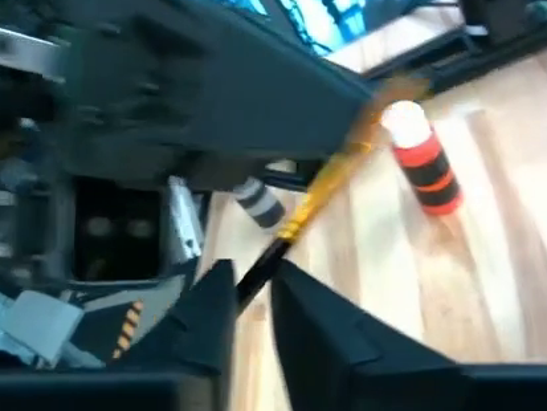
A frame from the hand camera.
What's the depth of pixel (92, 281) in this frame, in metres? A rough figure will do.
0.15m.
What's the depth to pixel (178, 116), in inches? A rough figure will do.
4in.
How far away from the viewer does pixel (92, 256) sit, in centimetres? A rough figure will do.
15cm.
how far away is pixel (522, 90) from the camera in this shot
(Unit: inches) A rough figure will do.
16in.
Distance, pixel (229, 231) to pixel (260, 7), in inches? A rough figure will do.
44in.
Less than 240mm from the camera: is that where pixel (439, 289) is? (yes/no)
No.
